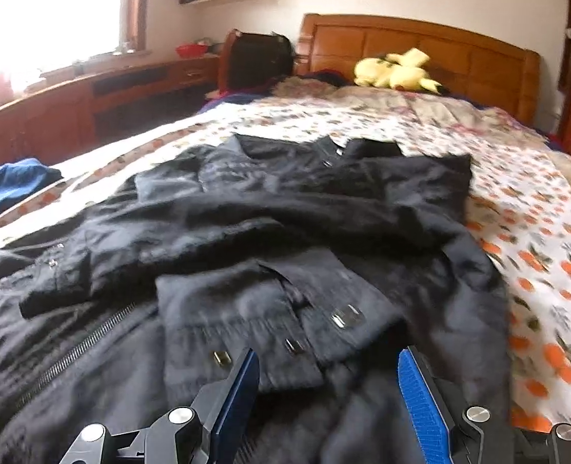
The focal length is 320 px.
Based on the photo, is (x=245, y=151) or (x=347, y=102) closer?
(x=245, y=151)

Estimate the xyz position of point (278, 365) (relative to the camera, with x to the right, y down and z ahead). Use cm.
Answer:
(-0.5, 6.9, 15.6)

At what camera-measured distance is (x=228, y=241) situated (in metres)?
0.259

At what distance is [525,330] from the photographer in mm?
207

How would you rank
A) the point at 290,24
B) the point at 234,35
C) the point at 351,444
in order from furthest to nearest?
1. the point at 290,24
2. the point at 234,35
3. the point at 351,444

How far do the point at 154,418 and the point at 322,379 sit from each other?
0.094 m

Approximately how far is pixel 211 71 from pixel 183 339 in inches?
80.46

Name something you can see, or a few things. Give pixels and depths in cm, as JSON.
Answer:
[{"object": "jacket", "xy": [278, 232], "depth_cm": 27.0}, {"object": "snap-buttoned sleeve cuff", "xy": [278, 314], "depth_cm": 19.3}]

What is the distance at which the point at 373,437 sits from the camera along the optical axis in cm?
12.0

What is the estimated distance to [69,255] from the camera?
0.881ft

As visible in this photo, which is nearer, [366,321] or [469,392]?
[469,392]

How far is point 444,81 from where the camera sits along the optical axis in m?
1.522

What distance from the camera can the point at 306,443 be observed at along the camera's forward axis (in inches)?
4.86

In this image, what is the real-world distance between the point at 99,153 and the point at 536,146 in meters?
1.546

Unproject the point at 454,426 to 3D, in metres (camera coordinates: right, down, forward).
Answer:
(0.041, 0.048, 0.060)

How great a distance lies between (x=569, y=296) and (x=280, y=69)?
189.2 cm

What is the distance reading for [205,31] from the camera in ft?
6.889

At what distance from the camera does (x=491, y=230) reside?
0.362 m
